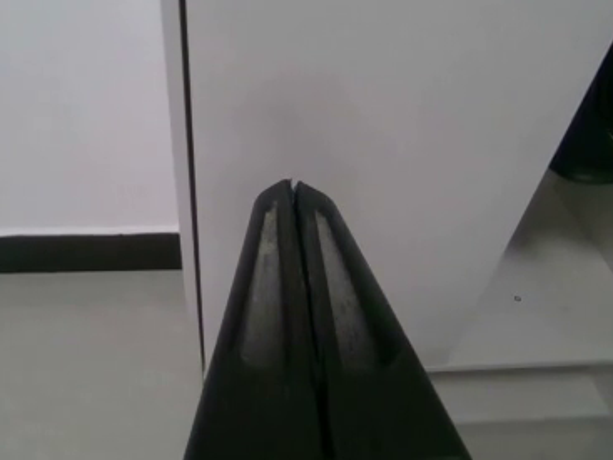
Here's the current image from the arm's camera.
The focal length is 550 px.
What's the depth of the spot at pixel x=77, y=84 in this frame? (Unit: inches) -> ~23.6 inches
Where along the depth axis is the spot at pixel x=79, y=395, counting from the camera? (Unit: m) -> ~0.668 metres
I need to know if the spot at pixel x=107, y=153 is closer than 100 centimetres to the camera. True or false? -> True
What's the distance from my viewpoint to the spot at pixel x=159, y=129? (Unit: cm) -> ~65.2 centimetres
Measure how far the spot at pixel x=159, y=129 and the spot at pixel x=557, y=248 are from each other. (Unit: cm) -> ~52.1 centimetres
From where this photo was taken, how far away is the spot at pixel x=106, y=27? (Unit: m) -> ~0.558 metres
